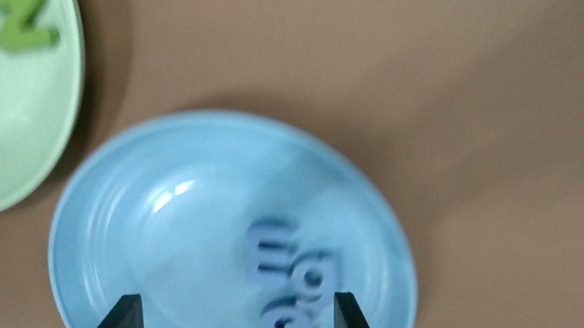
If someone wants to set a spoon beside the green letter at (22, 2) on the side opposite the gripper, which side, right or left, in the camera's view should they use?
left
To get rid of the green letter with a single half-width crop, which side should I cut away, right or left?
left
